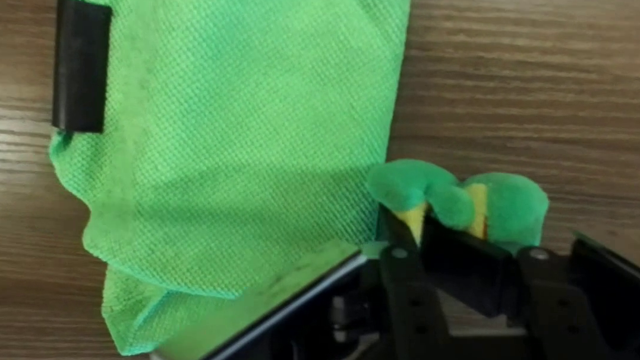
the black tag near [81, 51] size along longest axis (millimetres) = 49
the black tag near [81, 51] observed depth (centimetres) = 16.7
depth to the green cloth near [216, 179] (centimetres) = 16.7
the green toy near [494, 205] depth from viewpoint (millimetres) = 146
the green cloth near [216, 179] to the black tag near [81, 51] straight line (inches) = 2.8
